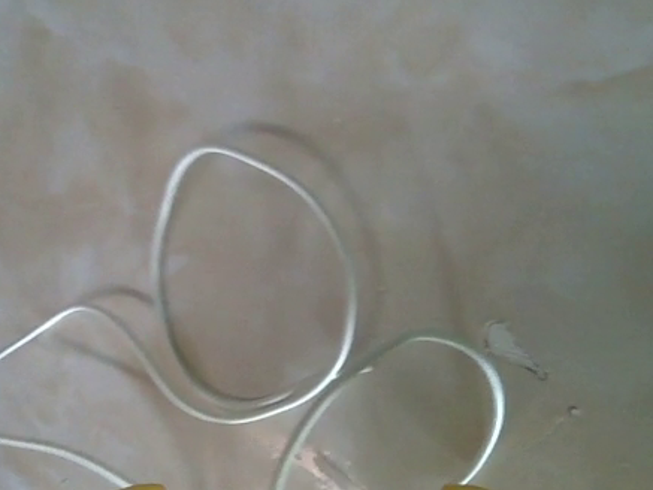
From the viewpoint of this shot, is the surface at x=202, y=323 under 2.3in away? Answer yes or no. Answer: no
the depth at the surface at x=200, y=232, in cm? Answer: It's roughly 13.4cm from the lens.
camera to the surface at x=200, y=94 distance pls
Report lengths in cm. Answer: Close to 13.6cm.
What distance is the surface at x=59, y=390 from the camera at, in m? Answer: Its depth is about 0.154m.
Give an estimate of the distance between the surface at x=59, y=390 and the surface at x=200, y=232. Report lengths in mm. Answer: About 64mm apart.
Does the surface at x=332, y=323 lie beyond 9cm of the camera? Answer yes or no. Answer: yes
